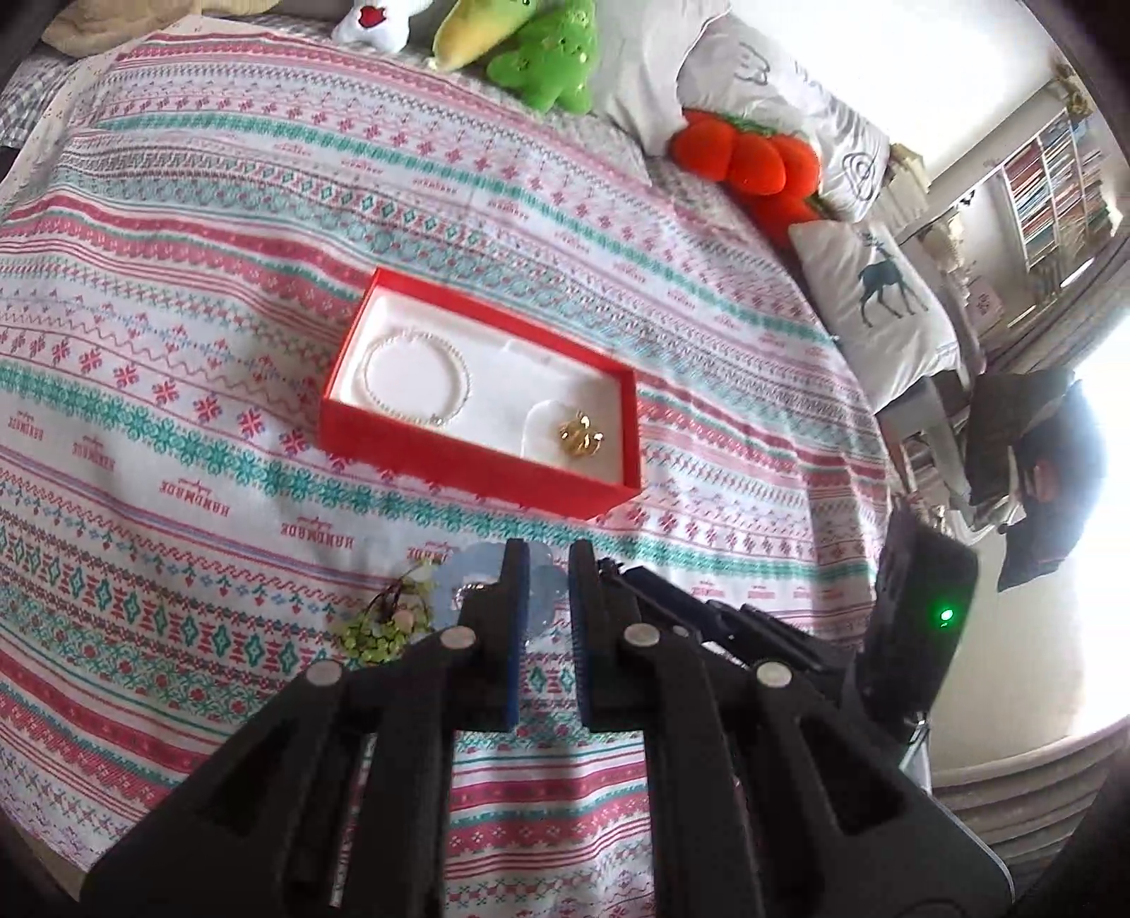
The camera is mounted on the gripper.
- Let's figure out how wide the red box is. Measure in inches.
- around 4.3 inches
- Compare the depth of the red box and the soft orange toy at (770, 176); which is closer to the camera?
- the red box
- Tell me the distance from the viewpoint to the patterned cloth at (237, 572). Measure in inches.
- around 6.5 inches
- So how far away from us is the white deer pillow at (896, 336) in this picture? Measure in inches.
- around 23.8 inches
